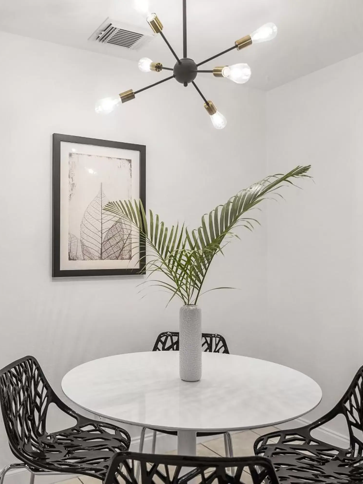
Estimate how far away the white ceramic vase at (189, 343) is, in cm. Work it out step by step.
Opposite edges: (190, 304), (190, 382)
Real size ≈ 32.9 cm
Apparent size = 382 − 304 = 78 px
Focal length ≈ 450 px
Depth = focal length × real size / apparent size = 450 × 32.9 / 78 = 189.8 cm
